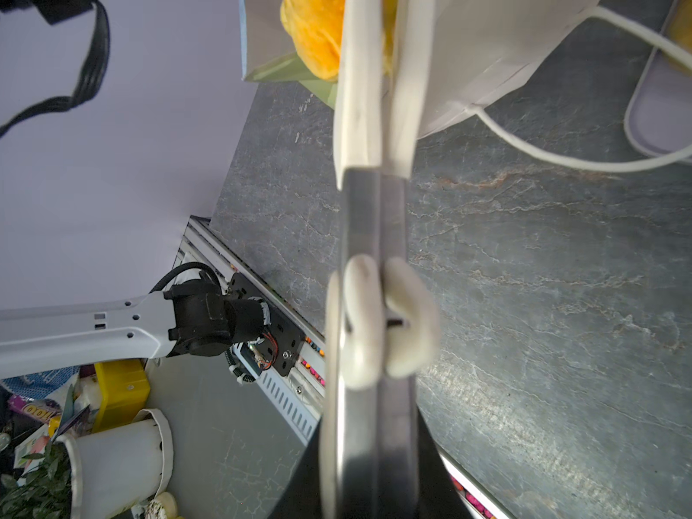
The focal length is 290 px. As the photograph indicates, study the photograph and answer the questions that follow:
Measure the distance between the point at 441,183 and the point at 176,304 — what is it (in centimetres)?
34.5

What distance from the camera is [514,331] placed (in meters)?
0.278

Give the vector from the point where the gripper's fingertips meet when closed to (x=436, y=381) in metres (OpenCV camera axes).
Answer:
(0.095, 0.079, 0.225)

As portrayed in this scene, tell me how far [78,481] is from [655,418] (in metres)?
0.763

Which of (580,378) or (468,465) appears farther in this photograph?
(468,465)

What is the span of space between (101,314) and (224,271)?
265 mm

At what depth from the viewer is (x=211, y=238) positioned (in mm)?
624

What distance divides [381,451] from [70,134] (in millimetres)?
689

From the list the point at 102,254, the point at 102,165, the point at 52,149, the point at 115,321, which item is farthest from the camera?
the point at 102,254

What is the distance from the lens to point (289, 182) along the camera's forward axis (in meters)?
0.499

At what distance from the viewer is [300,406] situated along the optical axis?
0.437 metres

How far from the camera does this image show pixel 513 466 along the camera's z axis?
270 mm

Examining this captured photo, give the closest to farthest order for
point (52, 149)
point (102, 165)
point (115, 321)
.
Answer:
1. point (115, 321)
2. point (52, 149)
3. point (102, 165)

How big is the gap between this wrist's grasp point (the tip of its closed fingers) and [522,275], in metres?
0.251

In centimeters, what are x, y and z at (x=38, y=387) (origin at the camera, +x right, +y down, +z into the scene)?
(-62.8, 24.6, 66.1)

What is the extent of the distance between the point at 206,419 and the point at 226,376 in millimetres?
94

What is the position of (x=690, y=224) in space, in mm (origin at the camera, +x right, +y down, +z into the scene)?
(274, -26, 209)

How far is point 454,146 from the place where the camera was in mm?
331

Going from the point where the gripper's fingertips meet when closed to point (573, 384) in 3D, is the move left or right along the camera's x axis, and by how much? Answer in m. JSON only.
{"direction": "right", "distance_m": 0.197}

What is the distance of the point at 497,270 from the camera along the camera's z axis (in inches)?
11.51

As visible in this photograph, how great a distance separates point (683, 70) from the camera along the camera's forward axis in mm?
213

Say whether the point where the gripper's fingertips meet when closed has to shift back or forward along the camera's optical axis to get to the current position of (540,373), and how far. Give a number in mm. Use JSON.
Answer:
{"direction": "forward", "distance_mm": 167}

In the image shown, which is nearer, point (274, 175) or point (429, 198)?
point (429, 198)

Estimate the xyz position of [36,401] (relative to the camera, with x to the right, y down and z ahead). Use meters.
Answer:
(-0.643, 0.276, 0.675)

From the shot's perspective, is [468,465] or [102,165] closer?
[468,465]

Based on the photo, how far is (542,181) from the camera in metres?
0.274

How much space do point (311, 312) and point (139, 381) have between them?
1.660 ft
